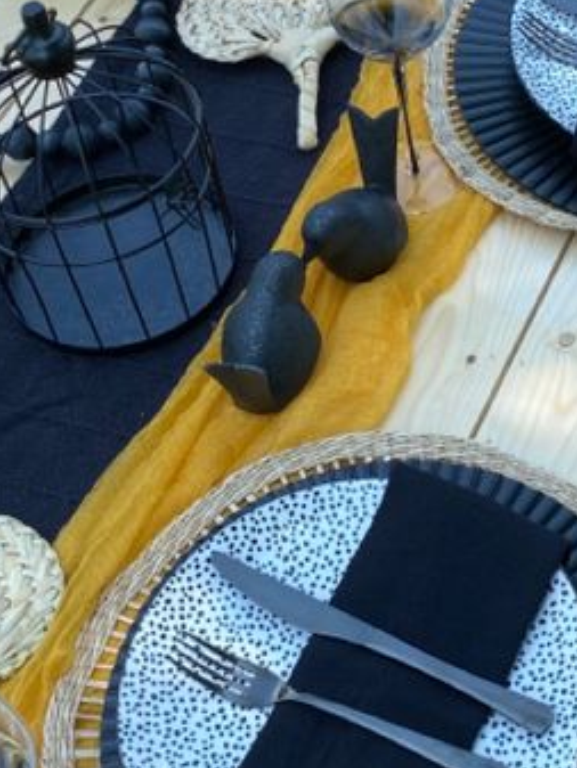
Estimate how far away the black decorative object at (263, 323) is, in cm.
141.5
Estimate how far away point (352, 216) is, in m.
1.496
